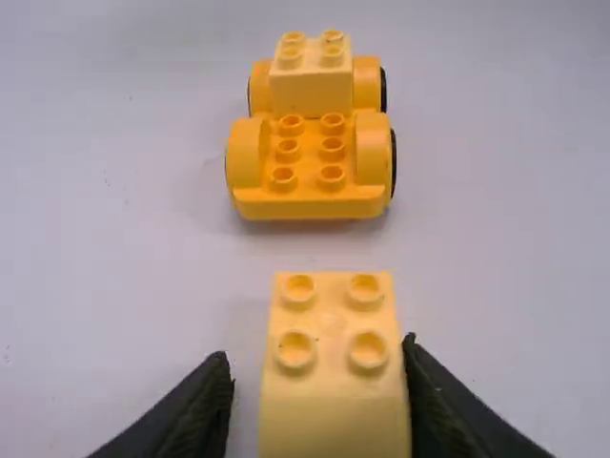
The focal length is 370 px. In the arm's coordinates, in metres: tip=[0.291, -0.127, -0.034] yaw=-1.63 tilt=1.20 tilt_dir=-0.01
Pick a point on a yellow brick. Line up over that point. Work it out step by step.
Yellow brick: pixel (312, 69)
Where the gripper would land: (315, 367)
Error right in the image: about 0.003 m
Error up in the image: about 0.100 m
Image right, in the arm's axes = (cos(yaw), sin(yaw)) = (cos(-1.63), sin(-1.63)) = (-0.059, -0.998)
Image up, in the arm's axes = (-sin(yaw), cos(yaw)) = (0.998, -0.059)
Move = error right * image right + error up * image up = 0.003 * (-0.059, -0.998) + 0.100 * (0.998, -0.059) = (0.100, -0.009) m
Target = tip + move = (0.291, -0.127) + (0.100, -0.009) = (0.391, -0.136) m
Distance to move = sqrt(0.100^2 + (-0.009)^2) = 0.100 m
Lined up before the move (within 0.02 m)? 0.100 >= 0.02, so no
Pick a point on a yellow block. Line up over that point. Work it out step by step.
Yellow block: pixel (335, 400)
Where the gripper would land: (315, 367)
Error right in the image: about 0.006 m
Error up in the image: about -0.013 m
Image right, in the arm's axes = (cos(yaw), sin(yaw)) = (cos(-1.63), sin(-1.63)) = (-0.059, -0.998)
Image up, in the arm's axes = (-sin(yaw), cos(yaw)) = (0.998, -0.059)
Move = error right * image right + error up * image up = 0.006 * (-0.059, -0.998) + (-0.013) * (0.998, -0.059) = (-0.013, -0.005) m
Target = tip + move = (0.291, -0.127) + (-0.013, -0.005) = (0.278, -0.132) m
Distance to move = sqrt((-0.013)^2 + (-0.005)^2) = 0.014 m
Lined up before the move (within 0.02 m)? 0.014 < 0.02, so yes
